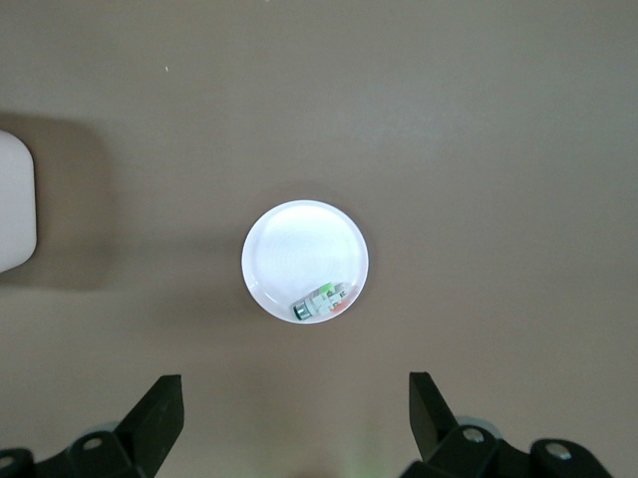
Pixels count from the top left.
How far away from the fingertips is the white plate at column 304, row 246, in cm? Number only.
41.5
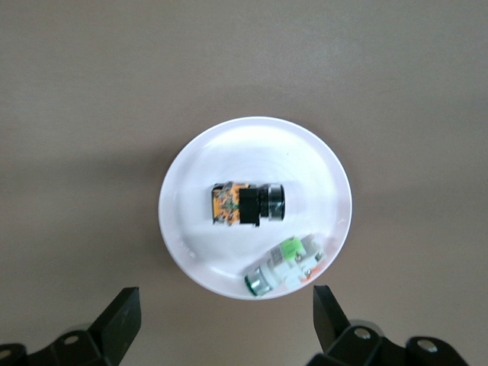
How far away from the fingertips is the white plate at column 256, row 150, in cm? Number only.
15.4
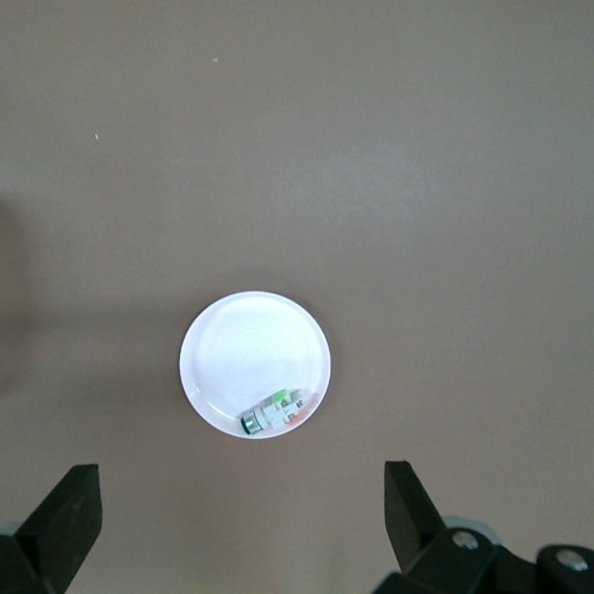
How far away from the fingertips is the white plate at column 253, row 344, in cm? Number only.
44.1
